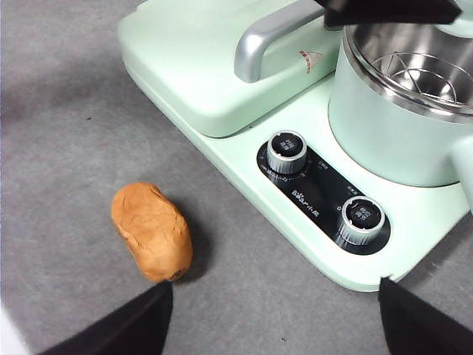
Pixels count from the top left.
**Question:** Along the line the hand is pointing, how far ahead of the fingertips does the potato at (152,226) lie? Give it in inches.
**Answer:** 6.8 in

**Question:** Estimate how far from the lens the lid at (433,54) is. Give it in inches.
**Answer:** 13.2 in

**Question:** In image terms, is the lid at (433,54) left of the end effector? (yes/no)
**Answer:** no

**Question:** In image terms, is the potato at (152,226) left of the end effector? (yes/no)
**Answer:** yes

**Question:** Which way in the onboard image, up or down, gets the tool pointing at the lid at (433,54)?
**Answer:** up

